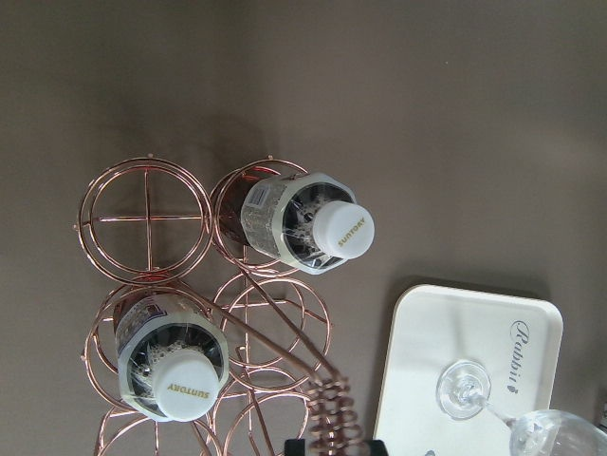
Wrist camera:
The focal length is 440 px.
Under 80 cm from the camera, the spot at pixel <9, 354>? Yes
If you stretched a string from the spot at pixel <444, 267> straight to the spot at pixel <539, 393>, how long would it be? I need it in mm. 206 mm
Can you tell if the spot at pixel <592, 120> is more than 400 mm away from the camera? Yes
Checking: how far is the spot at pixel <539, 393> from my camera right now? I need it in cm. 53.4 cm
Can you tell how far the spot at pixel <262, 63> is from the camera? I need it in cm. 43.2 cm
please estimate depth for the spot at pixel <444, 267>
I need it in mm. 496 mm
